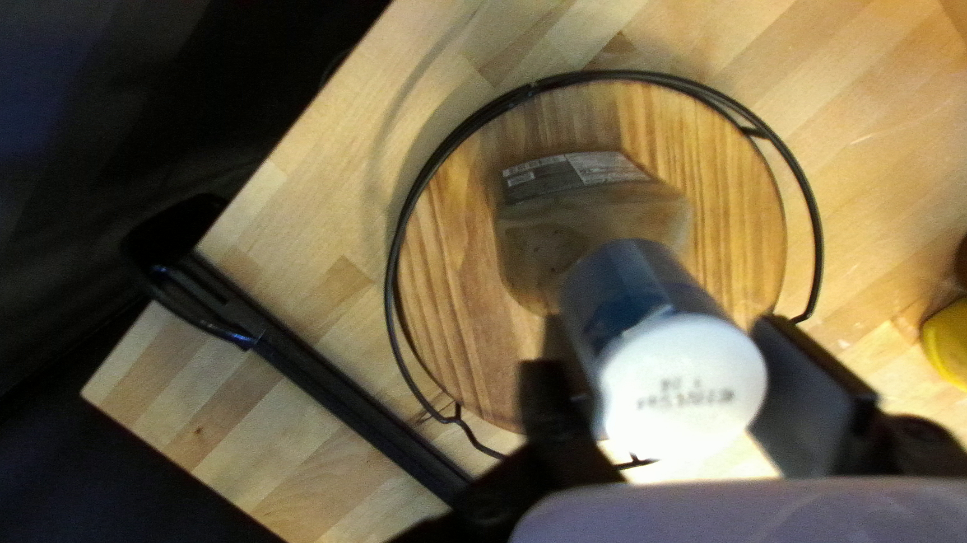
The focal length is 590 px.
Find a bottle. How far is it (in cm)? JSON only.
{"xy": [682, 382], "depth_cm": 13.7}
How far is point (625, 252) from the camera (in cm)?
16.3
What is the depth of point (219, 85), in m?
0.623
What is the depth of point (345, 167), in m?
0.361
